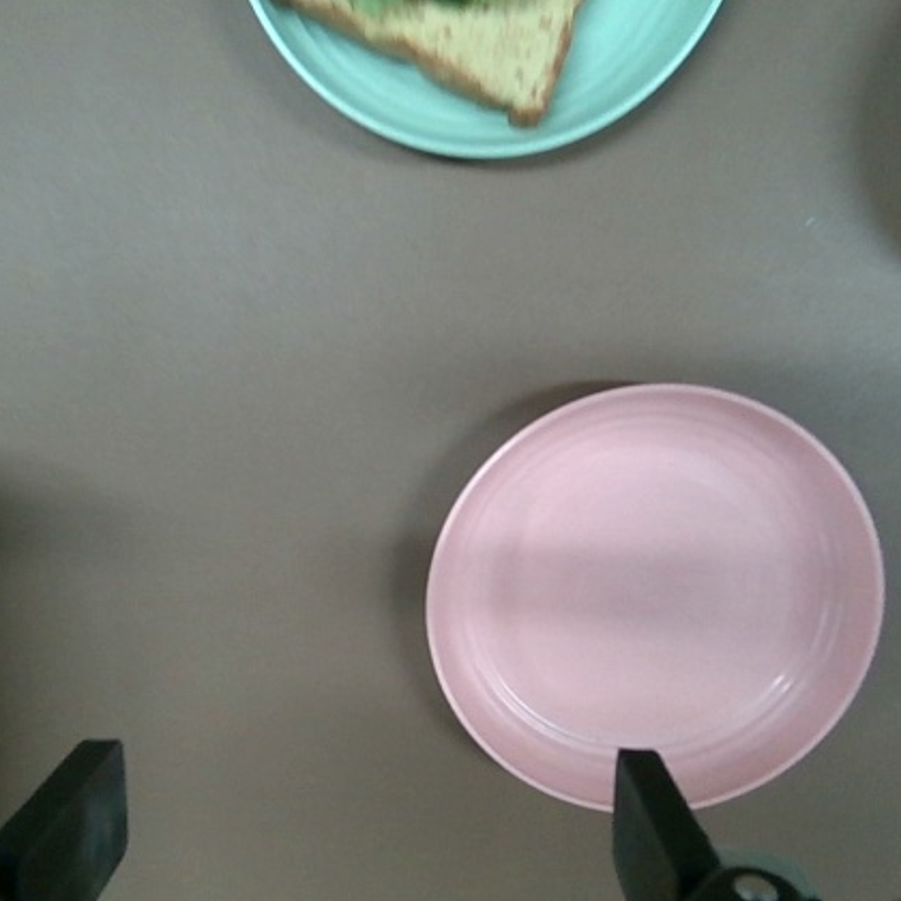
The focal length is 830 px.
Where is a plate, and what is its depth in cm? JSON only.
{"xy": [657, 571], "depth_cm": 38.4}
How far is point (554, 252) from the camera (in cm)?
35.5
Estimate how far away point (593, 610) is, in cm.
38.8
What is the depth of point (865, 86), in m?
0.340
